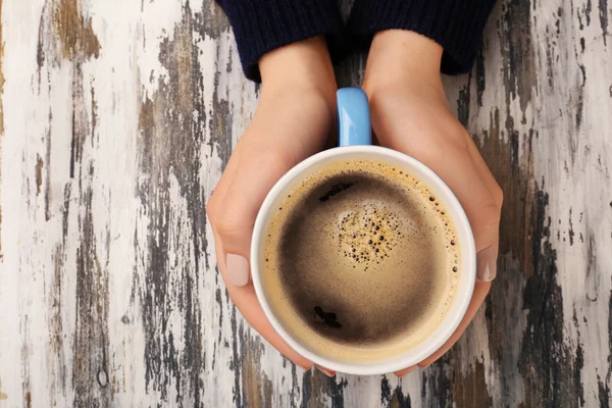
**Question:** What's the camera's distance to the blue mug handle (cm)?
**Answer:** The blue mug handle sits about 30.2cm away.

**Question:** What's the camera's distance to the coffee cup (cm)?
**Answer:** The coffee cup sits about 31.5cm away.

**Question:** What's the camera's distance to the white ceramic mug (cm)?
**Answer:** The white ceramic mug sits about 29.6cm away.

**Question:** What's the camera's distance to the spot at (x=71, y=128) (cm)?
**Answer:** The spot at (x=71, y=128) sits about 43.7cm away.

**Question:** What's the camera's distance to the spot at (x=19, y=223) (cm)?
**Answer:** The spot at (x=19, y=223) sits about 43.6cm away.

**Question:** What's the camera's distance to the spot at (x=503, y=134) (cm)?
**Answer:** The spot at (x=503, y=134) sits about 42.1cm away.

